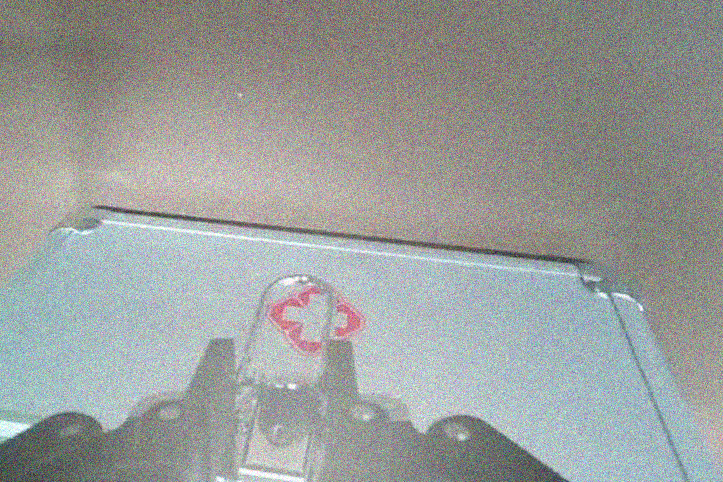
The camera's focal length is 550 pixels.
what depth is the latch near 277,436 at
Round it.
14 cm
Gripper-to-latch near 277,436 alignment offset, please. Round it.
Left 0 cm / down 1 cm
